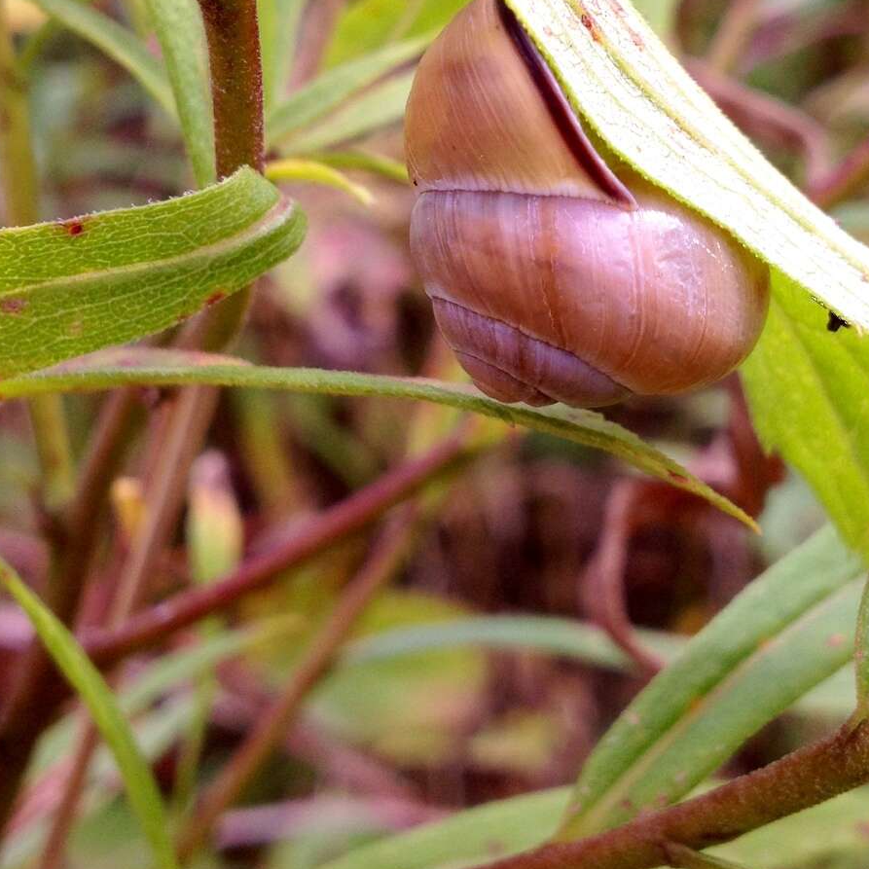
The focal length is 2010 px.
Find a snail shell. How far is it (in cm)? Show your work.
Position in the image: (561, 237)
Endpoints: (421, 62), (684, 389)
Size in the image = sqrt((684 - 421)**2 + (389 - 62)**2) = 420 px
Actual size ~ 2.0 cm
Depth = focal length * actual size / size in the image = 2010 * 2.0 / 420 = 9.6 cm
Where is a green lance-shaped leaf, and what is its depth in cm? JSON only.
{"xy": [664, 94], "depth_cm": 8.5}
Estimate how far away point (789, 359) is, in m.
0.113
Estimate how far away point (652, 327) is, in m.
0.094
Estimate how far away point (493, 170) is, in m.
0.095
